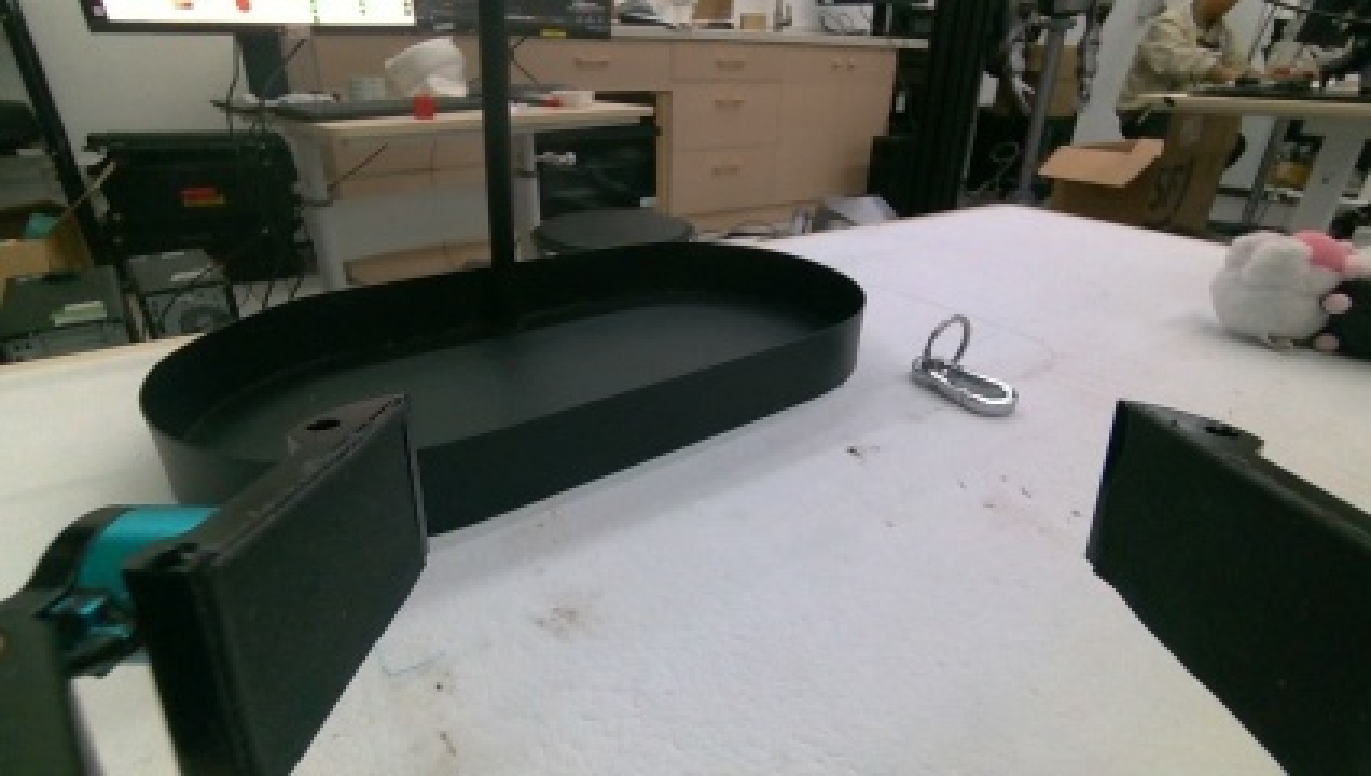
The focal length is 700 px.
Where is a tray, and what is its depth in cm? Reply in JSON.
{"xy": [573, 363], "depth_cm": 32.1}
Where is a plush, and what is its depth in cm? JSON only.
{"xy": [1291, 282], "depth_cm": 35.0}
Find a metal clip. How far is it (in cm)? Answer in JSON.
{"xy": [987, 396], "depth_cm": 29.0}
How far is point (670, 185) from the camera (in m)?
2.945
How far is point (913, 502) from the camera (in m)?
0.227
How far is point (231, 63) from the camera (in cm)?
241.0
